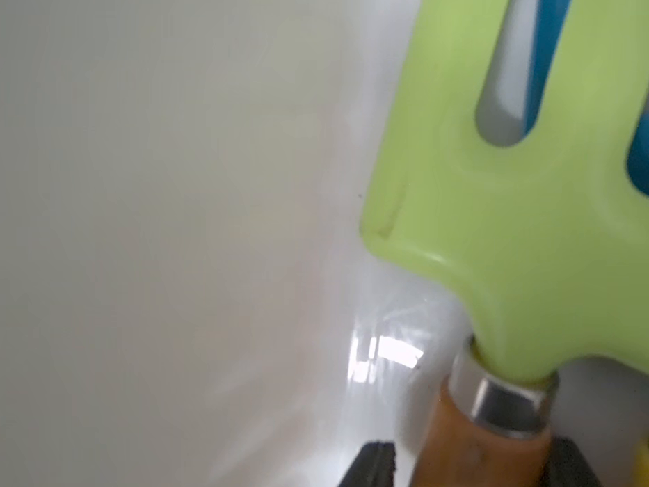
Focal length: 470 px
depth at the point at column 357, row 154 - 9.7 cm
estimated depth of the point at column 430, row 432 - 8.6 cm
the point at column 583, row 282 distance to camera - 6.9 cm
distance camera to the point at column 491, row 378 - 7.7 cm
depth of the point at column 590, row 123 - 6.6 cm
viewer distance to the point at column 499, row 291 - 7.6 cm
